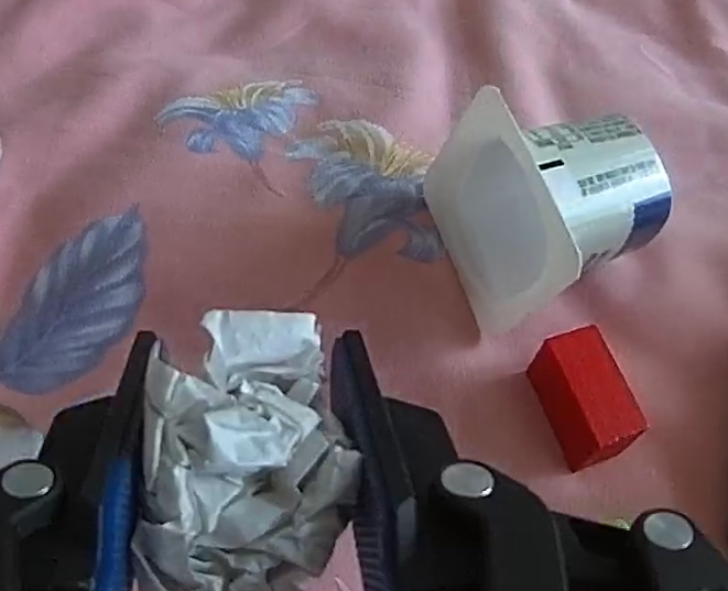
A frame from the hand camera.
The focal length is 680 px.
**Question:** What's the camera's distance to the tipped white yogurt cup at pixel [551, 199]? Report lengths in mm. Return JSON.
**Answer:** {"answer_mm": 183}

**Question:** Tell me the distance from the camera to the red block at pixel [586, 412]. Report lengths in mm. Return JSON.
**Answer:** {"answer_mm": 196}

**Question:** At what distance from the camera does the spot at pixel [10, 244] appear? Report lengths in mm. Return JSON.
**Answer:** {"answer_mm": 225}

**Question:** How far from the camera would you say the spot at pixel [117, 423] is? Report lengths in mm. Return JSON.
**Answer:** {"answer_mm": 87}

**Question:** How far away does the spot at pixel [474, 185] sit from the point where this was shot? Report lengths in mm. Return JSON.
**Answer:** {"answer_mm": 214}

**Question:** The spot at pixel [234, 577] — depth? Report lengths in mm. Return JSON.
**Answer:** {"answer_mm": 84}

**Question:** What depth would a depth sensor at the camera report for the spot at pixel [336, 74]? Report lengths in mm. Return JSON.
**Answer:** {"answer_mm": 287}

